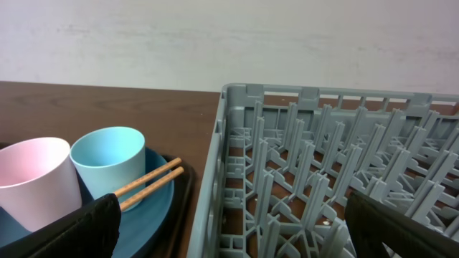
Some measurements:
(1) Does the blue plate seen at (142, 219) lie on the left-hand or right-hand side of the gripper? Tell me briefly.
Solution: My answer: left.
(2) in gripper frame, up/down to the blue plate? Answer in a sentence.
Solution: Jog 5.6 inches down.
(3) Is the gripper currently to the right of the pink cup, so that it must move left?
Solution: yes
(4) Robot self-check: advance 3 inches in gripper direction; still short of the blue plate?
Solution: yes
